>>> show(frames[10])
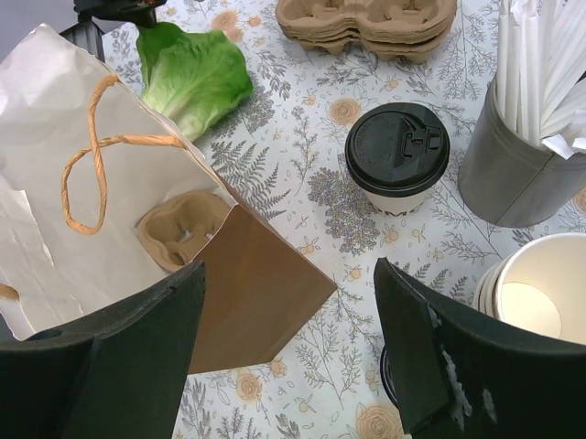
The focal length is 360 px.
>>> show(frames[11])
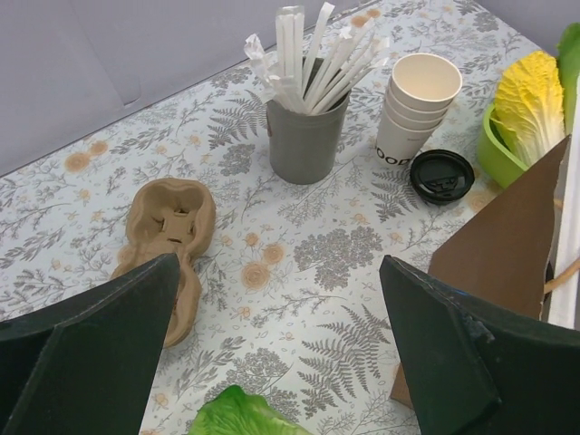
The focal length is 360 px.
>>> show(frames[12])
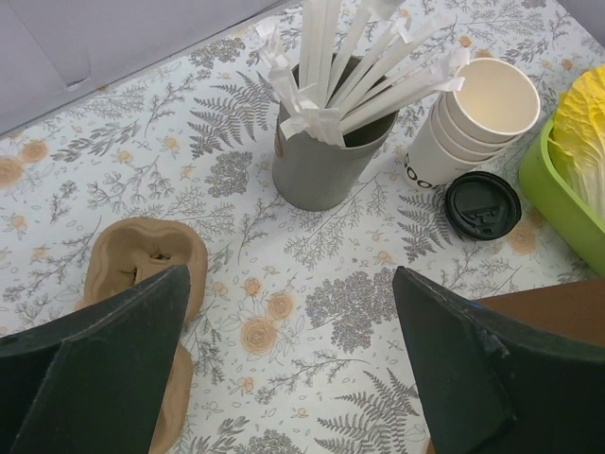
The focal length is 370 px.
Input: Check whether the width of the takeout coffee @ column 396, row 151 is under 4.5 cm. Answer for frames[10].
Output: no
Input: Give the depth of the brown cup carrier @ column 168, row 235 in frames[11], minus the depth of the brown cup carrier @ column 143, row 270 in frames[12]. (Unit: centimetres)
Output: 10.2 cm
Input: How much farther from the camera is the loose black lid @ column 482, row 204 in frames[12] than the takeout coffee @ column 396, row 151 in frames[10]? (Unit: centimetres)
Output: 17.0 cm
